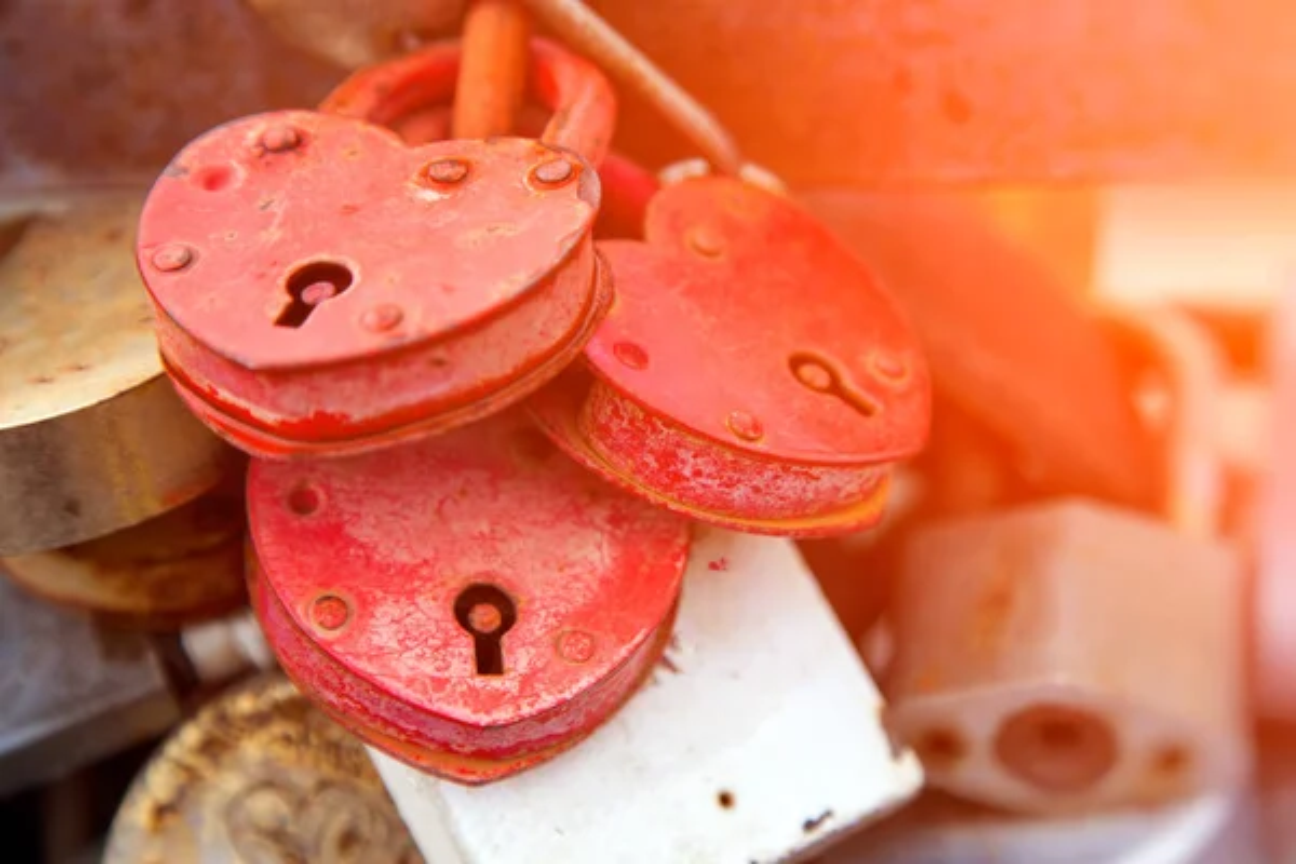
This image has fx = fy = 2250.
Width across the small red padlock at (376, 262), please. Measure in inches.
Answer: 2.1 inches
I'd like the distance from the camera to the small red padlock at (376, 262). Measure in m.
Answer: 0.258 meters
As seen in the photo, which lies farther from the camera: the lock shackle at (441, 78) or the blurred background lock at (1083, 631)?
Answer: The blurred background lock
